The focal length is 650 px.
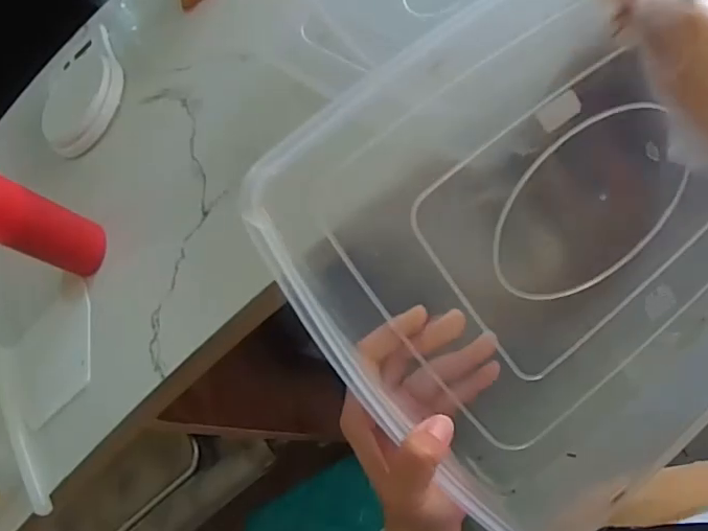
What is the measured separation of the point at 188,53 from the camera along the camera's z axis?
75.7cm

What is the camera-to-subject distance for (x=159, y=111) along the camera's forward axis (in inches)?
29.44

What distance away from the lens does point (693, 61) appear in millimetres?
301

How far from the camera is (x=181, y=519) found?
0.981 meters

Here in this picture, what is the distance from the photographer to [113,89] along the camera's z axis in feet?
2.554

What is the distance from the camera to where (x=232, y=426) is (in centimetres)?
82.0

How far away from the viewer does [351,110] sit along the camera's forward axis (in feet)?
0.913

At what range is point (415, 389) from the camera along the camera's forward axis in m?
0.381

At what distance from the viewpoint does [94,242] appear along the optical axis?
70.4 centimetres
